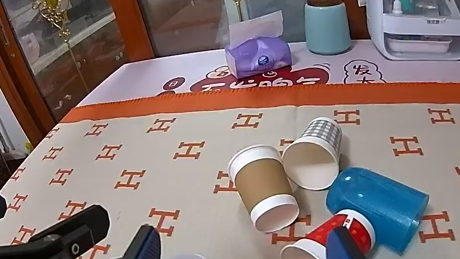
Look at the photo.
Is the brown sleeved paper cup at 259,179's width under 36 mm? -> no
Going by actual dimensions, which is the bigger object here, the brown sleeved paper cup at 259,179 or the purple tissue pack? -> Looks like the purple tissue pack.
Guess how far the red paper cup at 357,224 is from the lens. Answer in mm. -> Roughly 276 mm.
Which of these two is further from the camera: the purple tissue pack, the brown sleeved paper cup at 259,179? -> I'd go with the purple tissue pack.
